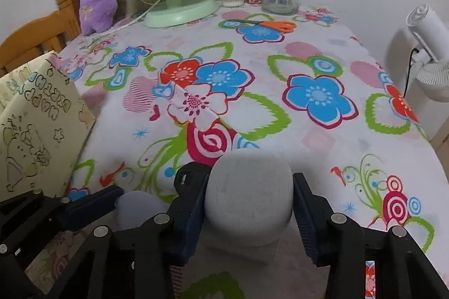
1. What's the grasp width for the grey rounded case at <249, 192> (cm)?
4.2 cm
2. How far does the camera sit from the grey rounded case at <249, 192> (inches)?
3.8 in
